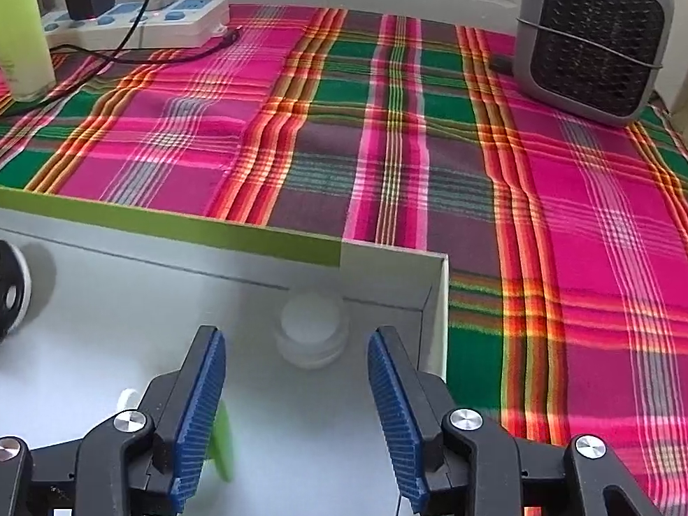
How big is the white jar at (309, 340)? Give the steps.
Physical size ≈ 3.0 cm
Edge pixels: (307, 370), (315, 290)
Size in the image = √((315 − 307)² + (370 − 290)²) = 80 px
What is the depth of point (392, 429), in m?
0.088
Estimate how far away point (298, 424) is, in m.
0.140
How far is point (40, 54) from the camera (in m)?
0.300
